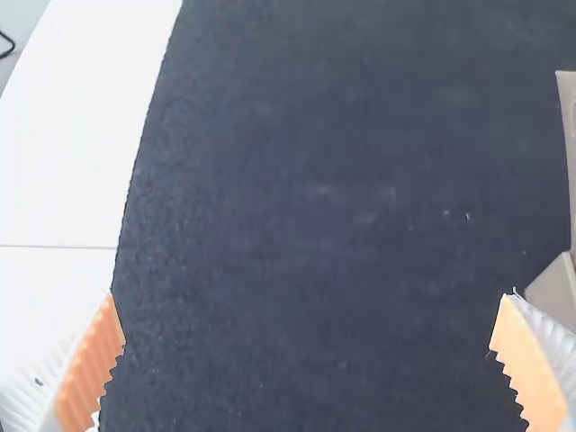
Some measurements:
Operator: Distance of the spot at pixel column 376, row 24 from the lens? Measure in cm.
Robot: Approximately 52.2 cm.
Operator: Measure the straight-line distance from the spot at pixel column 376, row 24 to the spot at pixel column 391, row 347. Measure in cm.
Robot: Roughly 35.7 cm in a straight line.
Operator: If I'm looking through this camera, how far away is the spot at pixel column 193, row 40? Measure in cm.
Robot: Looks like 52.4 cm.
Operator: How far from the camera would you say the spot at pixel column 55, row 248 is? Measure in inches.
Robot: The depth is 16.6 in.
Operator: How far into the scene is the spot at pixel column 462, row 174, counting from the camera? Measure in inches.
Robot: It's 17.1 in away.
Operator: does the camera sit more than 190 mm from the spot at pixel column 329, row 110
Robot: Yep.
